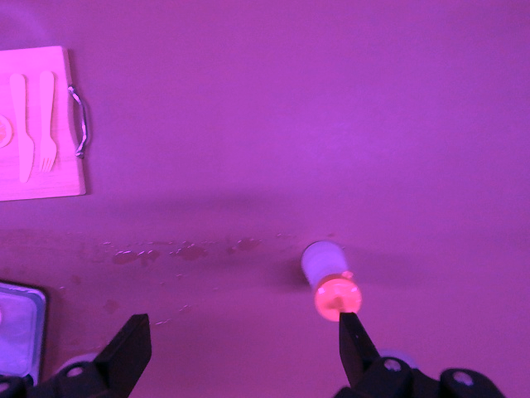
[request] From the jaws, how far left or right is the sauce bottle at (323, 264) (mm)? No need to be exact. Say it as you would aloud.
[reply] Right by eighty-nine millimetres.
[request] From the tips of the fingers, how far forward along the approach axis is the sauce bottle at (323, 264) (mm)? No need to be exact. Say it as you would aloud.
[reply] Two hundred sixty-three millimetres.
